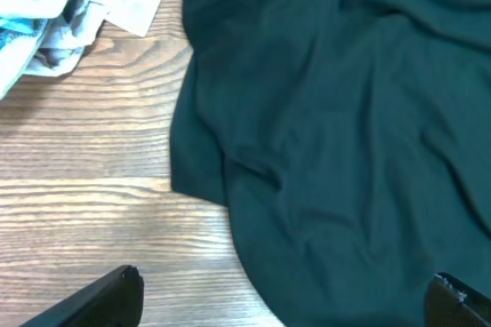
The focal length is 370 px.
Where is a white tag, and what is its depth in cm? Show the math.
Position in the image: (134, 7)
Edge pixels: (116, 1), (152, 19)
Apparent size = sqrt((152 - 116)**2 + (19 - 1)**2) = 40 px
Physical size ~ 3.4 cm
Depth = focal length * physical size / apparent size = 370 * 3.4 / 40 = 31.4 cm
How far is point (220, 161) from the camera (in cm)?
30.9
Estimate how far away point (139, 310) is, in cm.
9.5
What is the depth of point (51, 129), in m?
0.308
